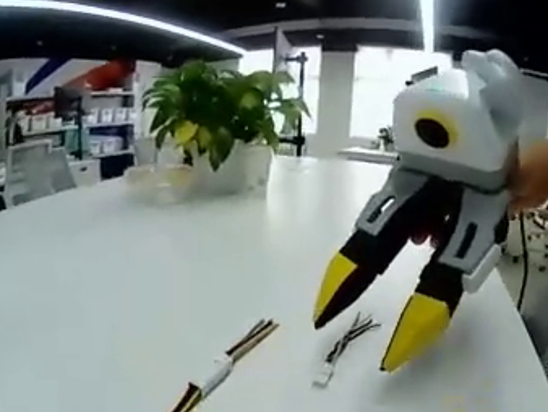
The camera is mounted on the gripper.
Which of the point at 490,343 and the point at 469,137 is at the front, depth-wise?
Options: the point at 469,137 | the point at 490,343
the point at 469,137
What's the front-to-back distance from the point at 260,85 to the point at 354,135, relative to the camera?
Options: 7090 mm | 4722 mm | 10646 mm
4722 mm
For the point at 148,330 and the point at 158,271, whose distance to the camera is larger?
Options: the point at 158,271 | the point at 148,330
the point at 158,271
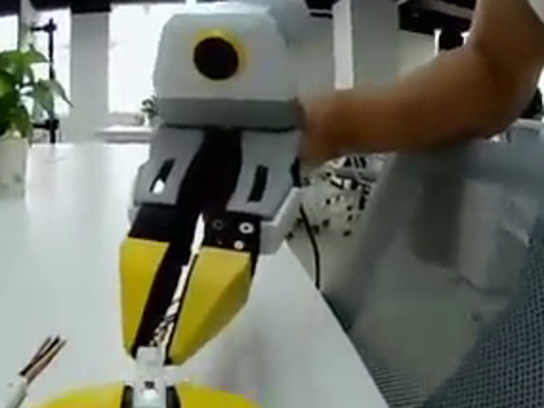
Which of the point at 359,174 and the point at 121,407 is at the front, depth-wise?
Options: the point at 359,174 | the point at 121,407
the point at 121,407
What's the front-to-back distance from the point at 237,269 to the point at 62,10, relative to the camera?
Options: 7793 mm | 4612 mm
4612 mm
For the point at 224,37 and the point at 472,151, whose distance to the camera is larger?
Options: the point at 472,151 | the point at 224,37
the point at 472,151
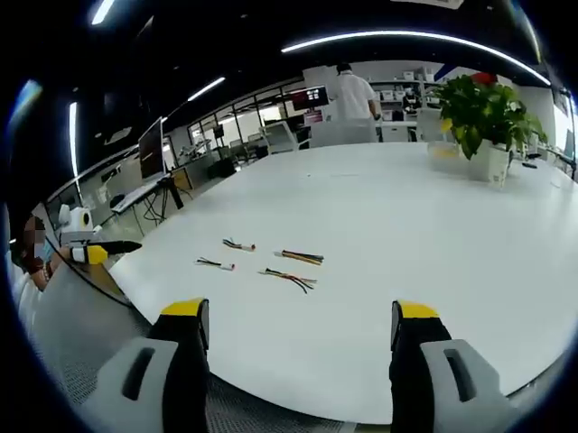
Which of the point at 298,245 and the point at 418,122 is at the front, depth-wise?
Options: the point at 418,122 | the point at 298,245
the point at 298,245
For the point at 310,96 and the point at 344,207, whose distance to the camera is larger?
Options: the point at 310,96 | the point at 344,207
the point at 310,96
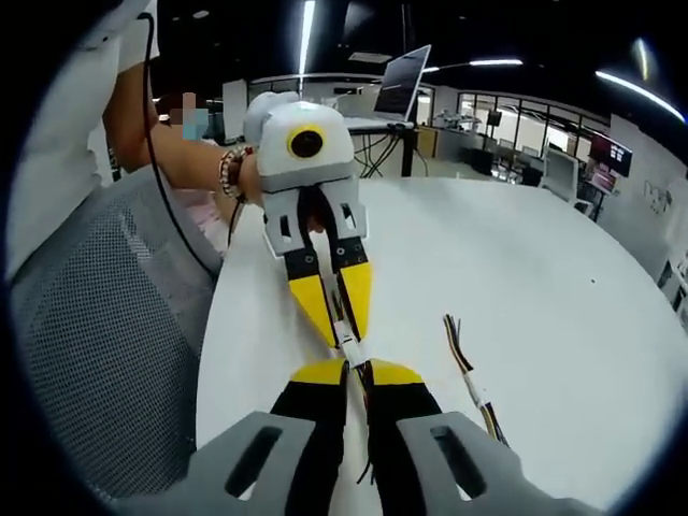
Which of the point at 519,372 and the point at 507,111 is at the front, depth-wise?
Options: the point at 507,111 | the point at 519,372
the point at 519,372
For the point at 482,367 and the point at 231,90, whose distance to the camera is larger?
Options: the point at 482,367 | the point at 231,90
the point at 231,90
